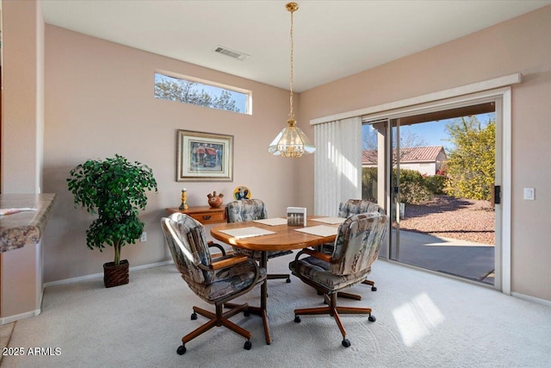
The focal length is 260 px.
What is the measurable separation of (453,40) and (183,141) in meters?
3.76

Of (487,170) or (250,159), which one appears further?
(250,159)

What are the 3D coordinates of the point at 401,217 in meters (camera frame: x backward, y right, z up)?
(-3.85, 1.83, -0.49)

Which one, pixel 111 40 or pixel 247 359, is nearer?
pixel 247 359

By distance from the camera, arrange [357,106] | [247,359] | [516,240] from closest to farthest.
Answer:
1. [247,359]
2. [516,240]
3. [357,106]

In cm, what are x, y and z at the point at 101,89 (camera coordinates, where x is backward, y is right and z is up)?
(-329, -217, 118)

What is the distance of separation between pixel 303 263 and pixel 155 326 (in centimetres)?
135

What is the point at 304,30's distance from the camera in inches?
120

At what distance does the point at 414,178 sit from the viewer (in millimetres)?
3740

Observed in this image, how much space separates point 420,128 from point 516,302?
2.24 meters

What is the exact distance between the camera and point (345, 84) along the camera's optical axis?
4457 mm

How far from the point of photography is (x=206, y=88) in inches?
166

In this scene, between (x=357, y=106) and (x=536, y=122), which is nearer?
(x=536, y=122)

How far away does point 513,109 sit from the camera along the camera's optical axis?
280 cm

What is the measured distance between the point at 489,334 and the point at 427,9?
9.86 feet

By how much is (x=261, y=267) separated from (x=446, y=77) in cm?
320

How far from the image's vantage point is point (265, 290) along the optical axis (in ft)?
7.43

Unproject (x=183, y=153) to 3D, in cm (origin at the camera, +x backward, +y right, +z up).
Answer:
(-392, -136, 45)

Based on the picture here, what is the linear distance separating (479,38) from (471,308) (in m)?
2.94

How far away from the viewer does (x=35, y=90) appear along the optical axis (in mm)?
2400

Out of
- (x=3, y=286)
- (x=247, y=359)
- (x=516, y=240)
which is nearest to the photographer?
(x=247, y=359)

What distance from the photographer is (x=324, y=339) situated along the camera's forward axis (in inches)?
80.5

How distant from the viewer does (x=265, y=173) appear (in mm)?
4859
